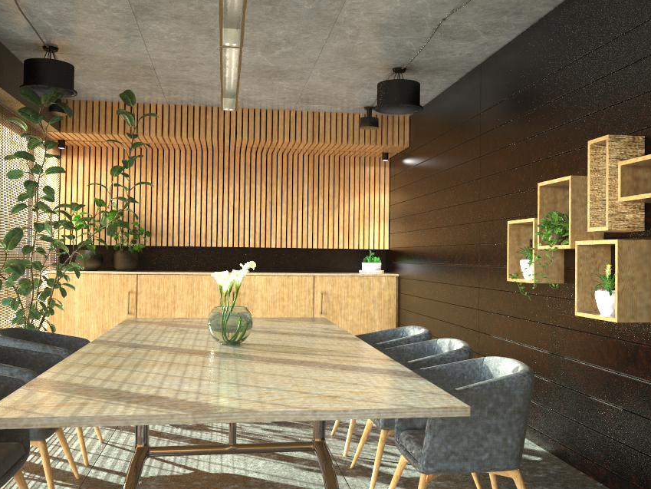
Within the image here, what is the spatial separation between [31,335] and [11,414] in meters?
3.15

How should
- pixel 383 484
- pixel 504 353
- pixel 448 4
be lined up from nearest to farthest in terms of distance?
pixel 383 484
pixel 448 4
pixel 504 353

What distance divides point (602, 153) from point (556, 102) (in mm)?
1078

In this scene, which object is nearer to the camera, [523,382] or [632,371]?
[523,382]

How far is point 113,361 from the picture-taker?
3.68m

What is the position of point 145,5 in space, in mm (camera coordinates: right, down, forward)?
(-1440, -1907, 5461)

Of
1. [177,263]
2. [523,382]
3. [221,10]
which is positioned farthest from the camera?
[177,263]

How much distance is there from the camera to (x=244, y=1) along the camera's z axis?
3687 millimetres

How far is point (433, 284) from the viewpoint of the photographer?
8295 millimetres

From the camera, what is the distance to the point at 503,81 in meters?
6.28

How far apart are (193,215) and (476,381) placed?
6.87 metres

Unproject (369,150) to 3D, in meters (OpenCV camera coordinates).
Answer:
(0.64, -1.38, 9.91)

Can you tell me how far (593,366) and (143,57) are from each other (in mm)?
5095

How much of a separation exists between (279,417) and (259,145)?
736 centimetres

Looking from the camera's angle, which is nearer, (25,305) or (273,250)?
(25,305)

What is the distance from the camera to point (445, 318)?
308 inches

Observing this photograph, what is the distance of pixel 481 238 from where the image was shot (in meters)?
6.76

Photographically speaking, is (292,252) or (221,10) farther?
(292,252)

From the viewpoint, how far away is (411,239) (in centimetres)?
932

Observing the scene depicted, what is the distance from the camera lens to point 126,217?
394 inches

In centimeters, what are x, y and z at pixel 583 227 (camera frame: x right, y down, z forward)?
(174, -11, 455)

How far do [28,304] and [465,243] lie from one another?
495 centimetres

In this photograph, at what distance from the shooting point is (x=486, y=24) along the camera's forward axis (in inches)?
226
